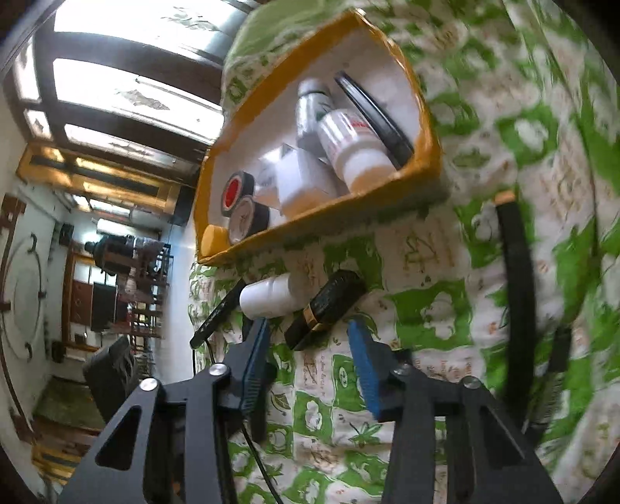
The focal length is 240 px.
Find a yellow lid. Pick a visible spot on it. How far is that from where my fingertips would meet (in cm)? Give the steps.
Where the fingertips would meet: at (311, 326), depth ≈ 12.9 cm
Yellow lid: at (214, 242), depth ≈ 26.0 cm
Forward = object depth - fingertip depth = 26.0 - 12.9 = 13.1 cm
Right of the fingertips ≈ -11.1 cm
Down from the fingertips ≈ -5.8 cm
Distance = √(forward² + right² + down²) = √(13.1² + (-11.1)² + (-5.8)²) = 18.1 cm
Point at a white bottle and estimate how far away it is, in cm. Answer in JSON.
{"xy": [356, 152], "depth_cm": 12.1}
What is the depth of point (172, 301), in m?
2.577
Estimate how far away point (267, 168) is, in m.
0.185
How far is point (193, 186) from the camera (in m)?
2.526
